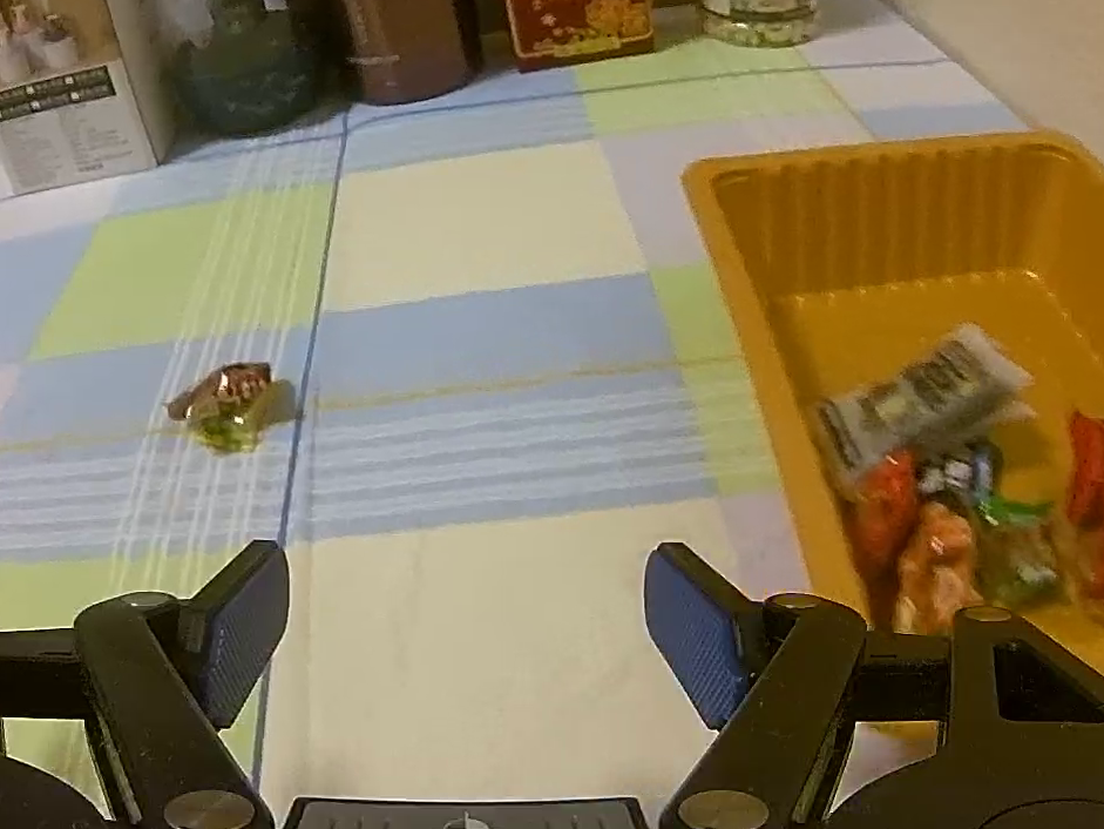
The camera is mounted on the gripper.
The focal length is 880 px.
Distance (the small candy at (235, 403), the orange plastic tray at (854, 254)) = 12 inches
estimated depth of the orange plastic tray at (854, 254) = 15 inches
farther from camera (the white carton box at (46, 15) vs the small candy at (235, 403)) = the white carton box
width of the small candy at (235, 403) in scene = 2 inches
